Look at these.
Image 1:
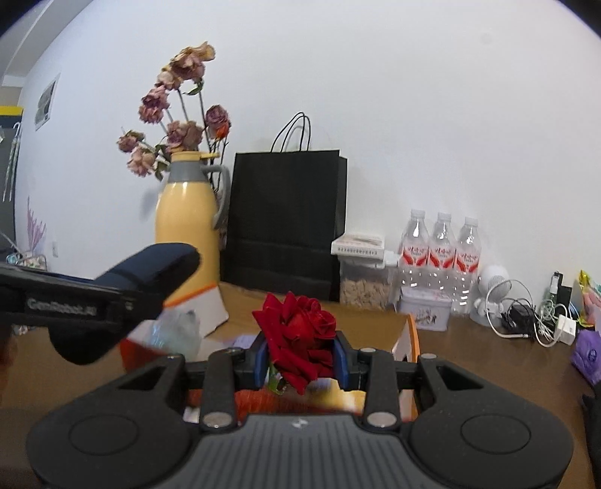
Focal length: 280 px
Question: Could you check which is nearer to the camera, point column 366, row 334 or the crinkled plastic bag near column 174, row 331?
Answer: crinkled plastic bag near column 174, row 331

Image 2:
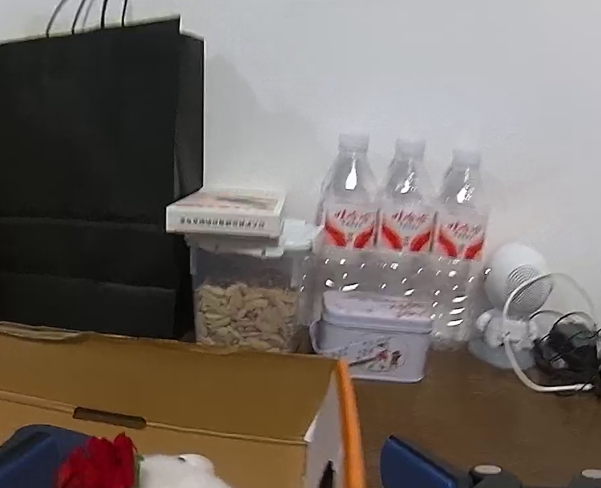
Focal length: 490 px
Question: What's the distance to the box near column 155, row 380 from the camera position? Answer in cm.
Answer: 32.4

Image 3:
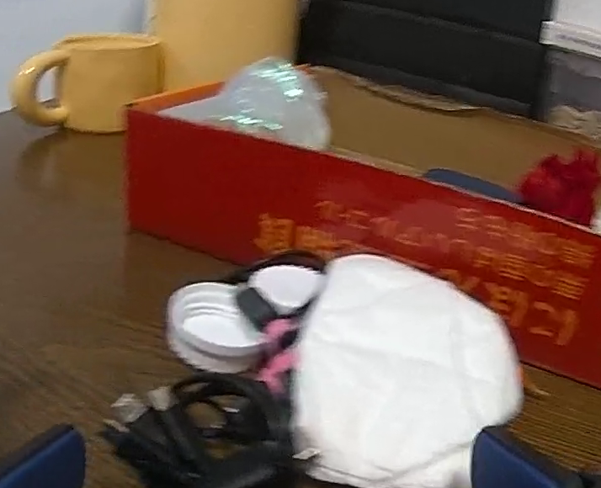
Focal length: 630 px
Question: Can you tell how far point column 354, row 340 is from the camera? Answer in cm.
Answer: 21.8

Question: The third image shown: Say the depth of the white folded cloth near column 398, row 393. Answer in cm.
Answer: 19.8

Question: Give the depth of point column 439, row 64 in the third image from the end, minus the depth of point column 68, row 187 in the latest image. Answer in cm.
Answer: 8.1

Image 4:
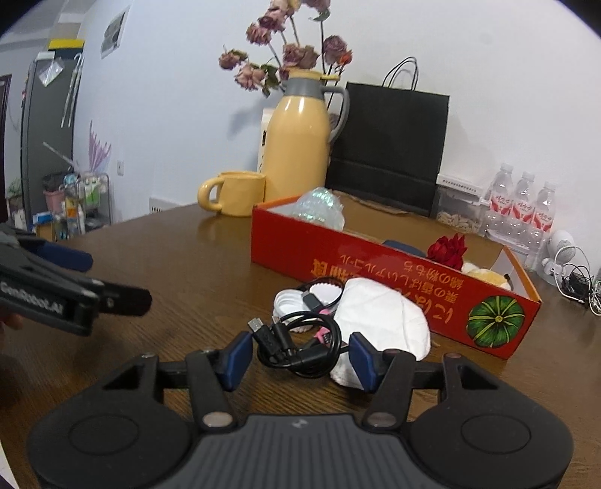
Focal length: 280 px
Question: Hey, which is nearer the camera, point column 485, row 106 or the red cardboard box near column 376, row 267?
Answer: red cardboard box near column 376, row 267

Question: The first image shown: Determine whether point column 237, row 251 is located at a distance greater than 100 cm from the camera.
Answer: no

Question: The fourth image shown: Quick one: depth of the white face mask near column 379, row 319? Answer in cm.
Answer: 21.3

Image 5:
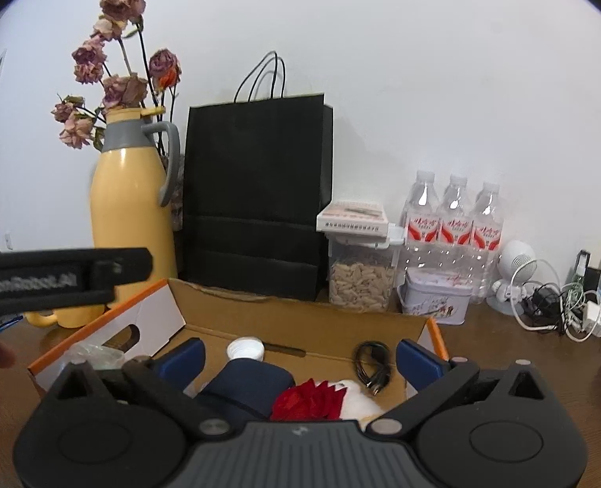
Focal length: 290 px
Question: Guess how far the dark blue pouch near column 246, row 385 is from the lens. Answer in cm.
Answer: 22.4

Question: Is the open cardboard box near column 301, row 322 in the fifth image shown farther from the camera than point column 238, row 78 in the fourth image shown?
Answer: no

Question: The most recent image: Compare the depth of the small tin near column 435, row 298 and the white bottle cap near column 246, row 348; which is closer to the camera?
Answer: white bottle cap

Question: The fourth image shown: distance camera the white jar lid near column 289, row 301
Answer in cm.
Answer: 24.3

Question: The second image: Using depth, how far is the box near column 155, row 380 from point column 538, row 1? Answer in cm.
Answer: 60.0

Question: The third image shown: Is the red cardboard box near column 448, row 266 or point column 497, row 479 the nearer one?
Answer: point column 497, row 479

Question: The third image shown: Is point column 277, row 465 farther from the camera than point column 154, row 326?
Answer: no

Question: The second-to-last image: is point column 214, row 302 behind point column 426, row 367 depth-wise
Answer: yes

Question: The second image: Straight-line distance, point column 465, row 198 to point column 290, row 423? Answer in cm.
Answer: 33.0

